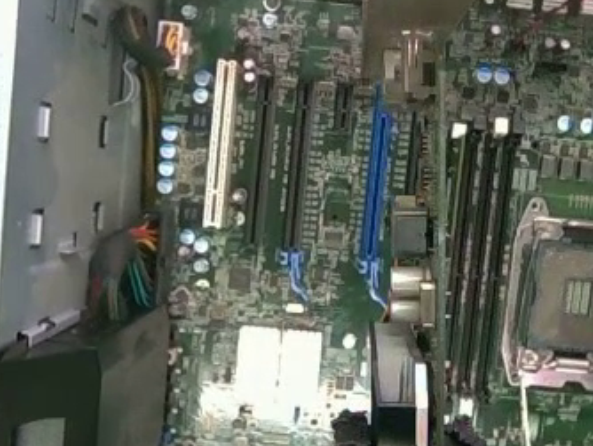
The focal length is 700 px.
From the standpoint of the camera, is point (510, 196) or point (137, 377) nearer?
point (137, 377)

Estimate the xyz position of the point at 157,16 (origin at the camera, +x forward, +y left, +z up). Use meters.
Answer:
(0.367, 0.070, 0.105)

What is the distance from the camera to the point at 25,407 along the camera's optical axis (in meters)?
0.248

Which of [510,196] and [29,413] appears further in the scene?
[510,196]

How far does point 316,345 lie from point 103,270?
119mm

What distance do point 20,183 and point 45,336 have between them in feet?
0.197

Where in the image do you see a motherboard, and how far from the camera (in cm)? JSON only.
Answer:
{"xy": [302, 361], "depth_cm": 37.4}

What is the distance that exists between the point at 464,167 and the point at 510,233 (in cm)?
4.3

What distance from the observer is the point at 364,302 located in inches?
14.64

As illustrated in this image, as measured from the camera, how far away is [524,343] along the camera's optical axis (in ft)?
1.199

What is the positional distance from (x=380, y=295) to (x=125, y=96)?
161 mm

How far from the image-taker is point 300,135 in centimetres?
36.9

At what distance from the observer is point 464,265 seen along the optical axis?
1.200ft

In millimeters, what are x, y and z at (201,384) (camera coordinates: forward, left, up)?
(382, 50, -87)

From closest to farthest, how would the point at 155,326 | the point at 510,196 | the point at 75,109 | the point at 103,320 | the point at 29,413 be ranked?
the point at 29,413 < the point at 75,109 < the point at 103,320 < the point at 155,326 < the point at 510,196

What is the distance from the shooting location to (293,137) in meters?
0.369

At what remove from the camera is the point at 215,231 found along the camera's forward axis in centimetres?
37.4

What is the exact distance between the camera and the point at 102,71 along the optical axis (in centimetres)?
31.0
